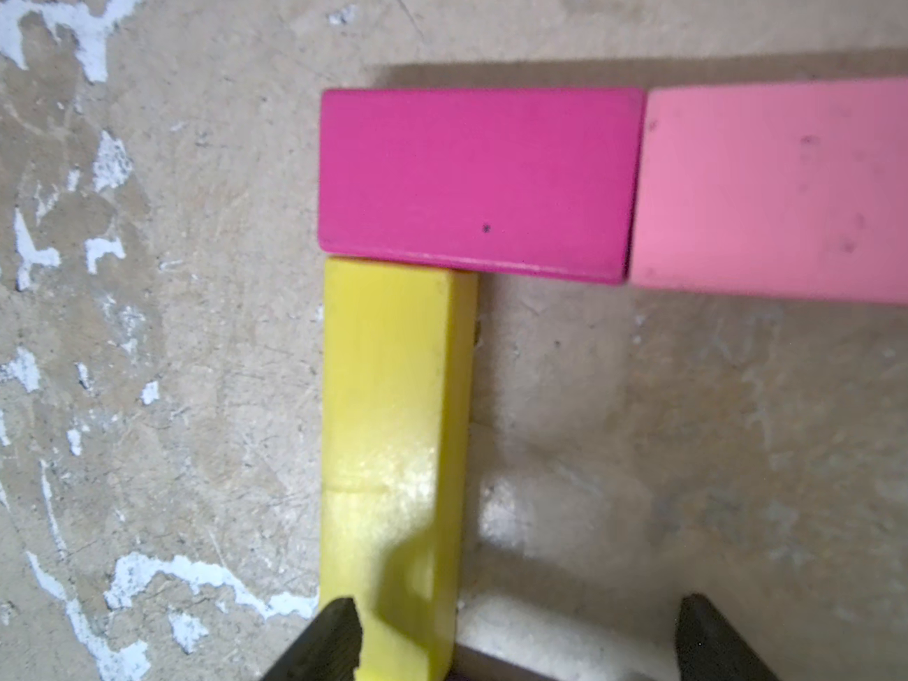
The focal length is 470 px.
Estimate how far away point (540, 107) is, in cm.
7.7
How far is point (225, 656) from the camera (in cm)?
14.1
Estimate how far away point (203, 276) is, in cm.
12.3
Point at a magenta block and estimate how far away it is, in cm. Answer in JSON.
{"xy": [476, 181], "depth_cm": 8.2}
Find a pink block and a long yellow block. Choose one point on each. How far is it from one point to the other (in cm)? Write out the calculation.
Pink block: at (884, 188), depth: about 6.5 cm
Long yellow block: at (388, 460), depth: about 9.6 cm
Gap across the image: about 8.7 cm
Depth gap = 9.6 - 6.5 = 3.1 cm
Distance = sqrt(gap across the image^2 + depth gap^2) = sqrt(8.7^2 + 3.1^2) = 9.2 cm
